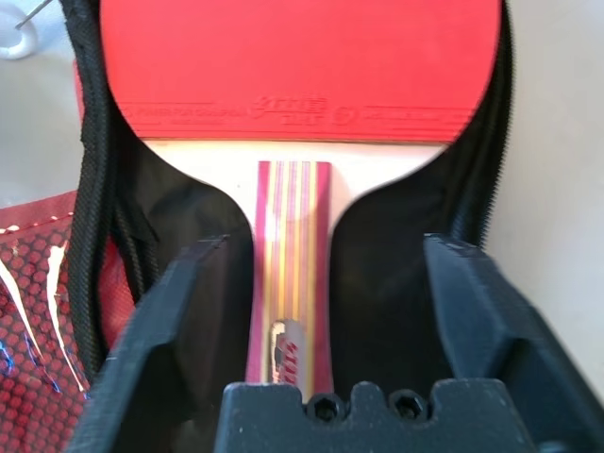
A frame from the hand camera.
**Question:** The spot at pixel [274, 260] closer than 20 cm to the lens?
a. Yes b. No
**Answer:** a

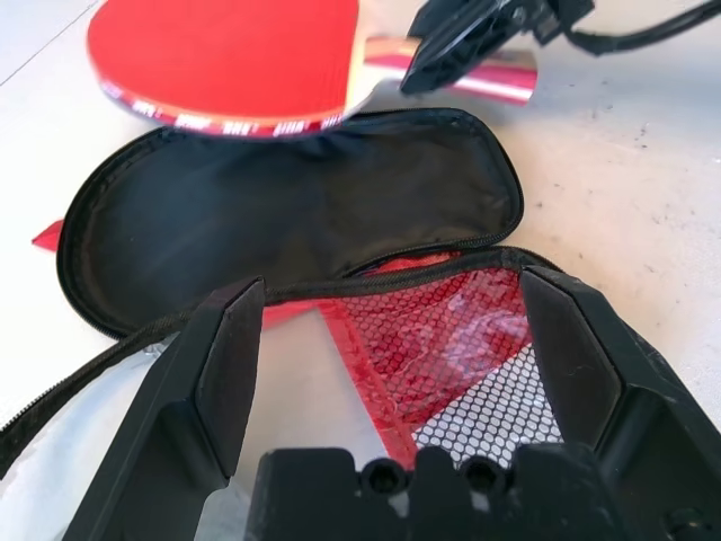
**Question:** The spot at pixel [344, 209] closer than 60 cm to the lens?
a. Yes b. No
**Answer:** a

